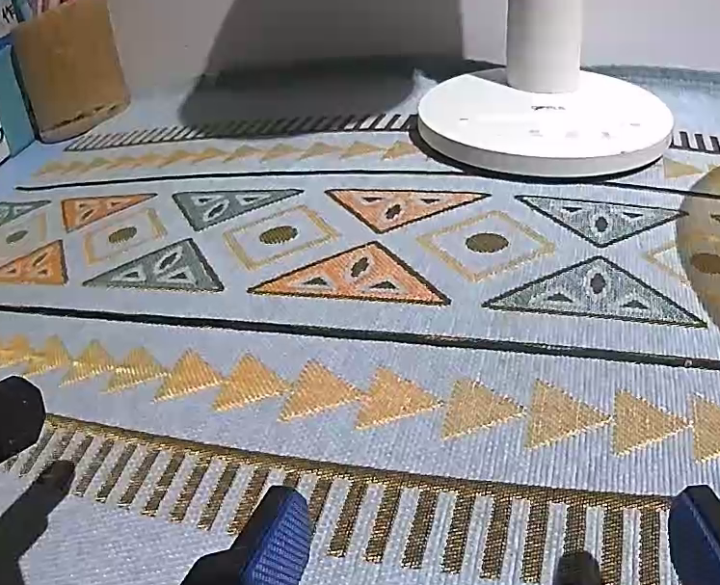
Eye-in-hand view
(1) In the actual world, point x=513, y=507 is how far from point x=429, y=291 (meters)? Just the number.
Solution: 0.102
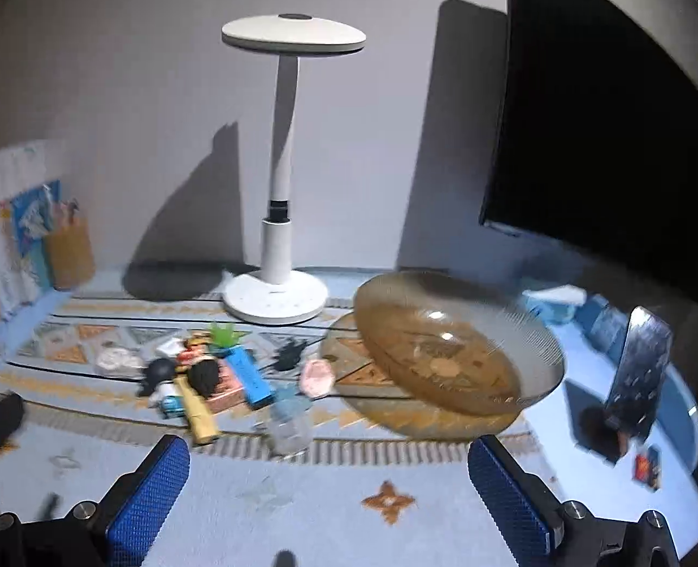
(2) In the actual world, point x=405, y=362 is how far from point x=562, y=201 (meters)? Just the number.
Solution: 0.367
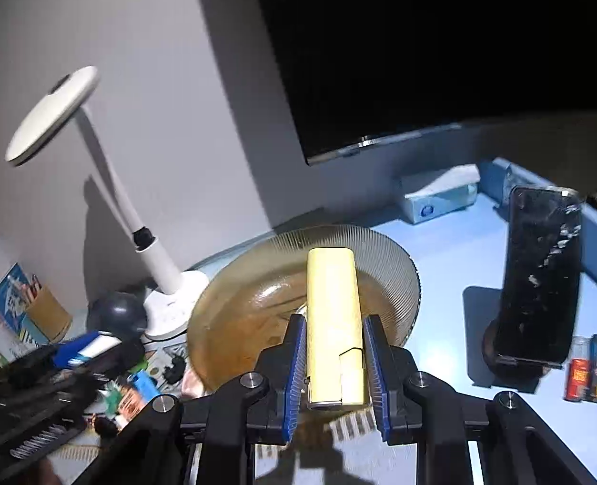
(3) In the actual world, point x=140, y=62 is how far from point x=257, y=204 (meters)? Just the number.
Solution: 0.332
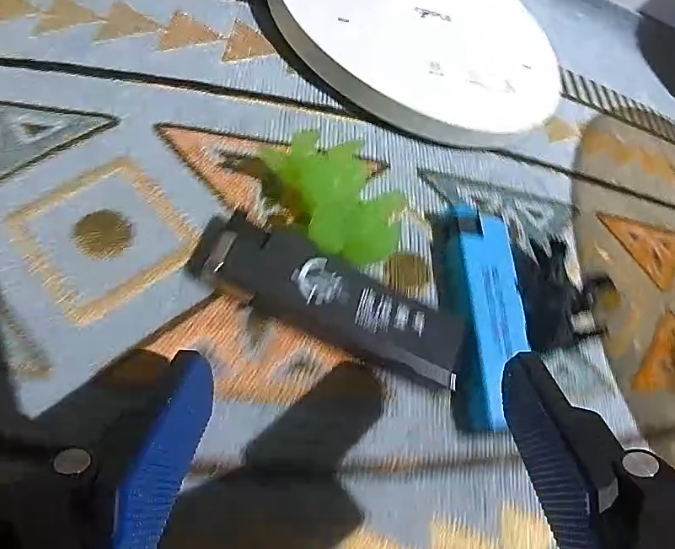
(4) In the actual world, point x=579, y=385 is how far from point x=598, y=169 (meters)? Just the number.
Solution: 0.125
